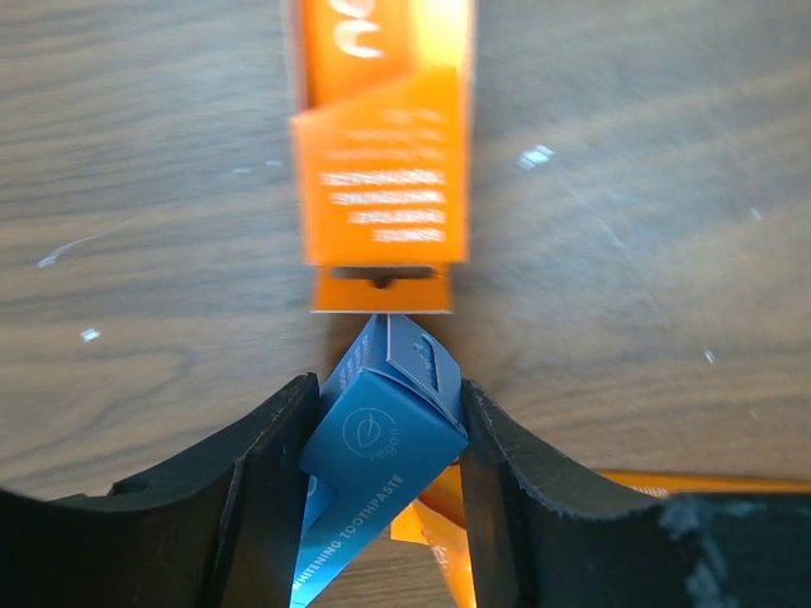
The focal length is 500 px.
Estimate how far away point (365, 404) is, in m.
0.113
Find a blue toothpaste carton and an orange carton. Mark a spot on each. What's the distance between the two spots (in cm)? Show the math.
Blue toothpaste carton: at (389, 433), depth ≈ 11.5 cm
Orange carton: at (382, 66), depth ≈ 10.6 cm
Offset across the image ≈ 8.1 cm
Depth offset = 11.5 − 10.6 = 0.9 cm
Straight-line distance = √(offset across the image² + depth offset²) = √(8.1² + 0.9²) = 8.1 cm
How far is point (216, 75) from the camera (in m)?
0.131
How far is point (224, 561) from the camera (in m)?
0.070
